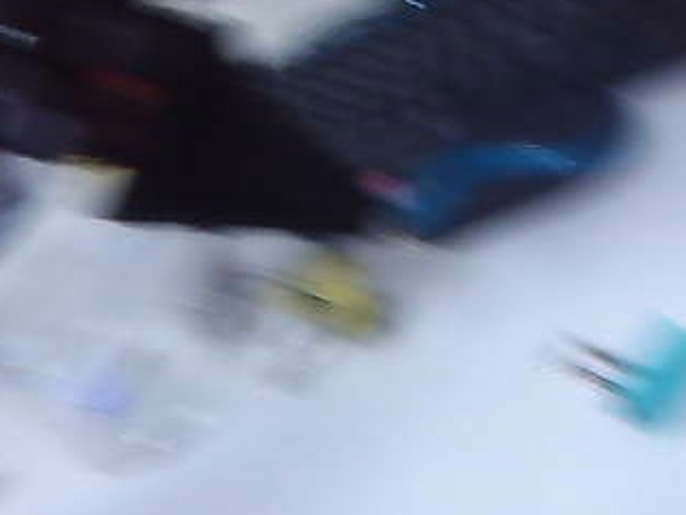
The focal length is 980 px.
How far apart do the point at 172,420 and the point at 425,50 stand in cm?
21.0

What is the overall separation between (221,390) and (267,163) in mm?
141

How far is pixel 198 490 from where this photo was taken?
13.89 inches

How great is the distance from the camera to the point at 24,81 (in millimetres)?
265

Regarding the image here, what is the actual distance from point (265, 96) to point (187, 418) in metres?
0.165

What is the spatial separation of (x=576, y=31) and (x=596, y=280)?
13.9cm

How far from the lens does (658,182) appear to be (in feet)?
1.063

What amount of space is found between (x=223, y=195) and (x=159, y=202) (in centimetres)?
1.8

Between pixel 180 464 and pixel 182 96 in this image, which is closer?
pixel 182 96

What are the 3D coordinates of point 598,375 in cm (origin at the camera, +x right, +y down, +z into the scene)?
(7.1, 3.3, 26.8)

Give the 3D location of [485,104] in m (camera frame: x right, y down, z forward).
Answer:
(0.053, -0.057, 0.363)

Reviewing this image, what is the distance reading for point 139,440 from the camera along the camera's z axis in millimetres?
408

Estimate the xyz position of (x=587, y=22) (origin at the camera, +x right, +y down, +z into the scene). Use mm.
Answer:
(100, -97, 397)

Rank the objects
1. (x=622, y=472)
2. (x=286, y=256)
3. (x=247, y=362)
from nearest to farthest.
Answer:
(x=622, y=472)
(x=247, y=362)
(x=286, y=256)

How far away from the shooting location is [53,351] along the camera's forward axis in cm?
55.0

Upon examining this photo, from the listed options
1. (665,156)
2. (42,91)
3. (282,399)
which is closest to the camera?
(42,91)

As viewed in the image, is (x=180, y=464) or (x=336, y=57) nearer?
(x=180, y=464)

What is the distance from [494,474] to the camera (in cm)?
26.6

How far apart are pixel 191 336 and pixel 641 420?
260 mm

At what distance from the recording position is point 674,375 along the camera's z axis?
23.7 centimetres

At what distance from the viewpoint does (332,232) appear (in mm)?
297

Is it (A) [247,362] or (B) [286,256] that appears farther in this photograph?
(B) [286,256]

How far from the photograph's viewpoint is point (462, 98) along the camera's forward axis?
0.419 m
